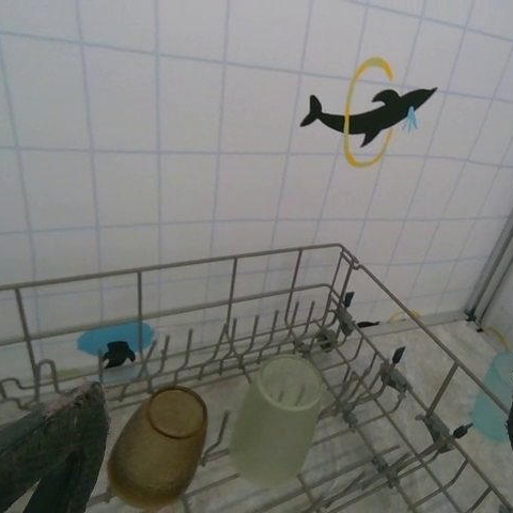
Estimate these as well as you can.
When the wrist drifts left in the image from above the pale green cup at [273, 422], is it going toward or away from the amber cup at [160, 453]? Toward
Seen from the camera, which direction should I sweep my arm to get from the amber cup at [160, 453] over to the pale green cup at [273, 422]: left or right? Right
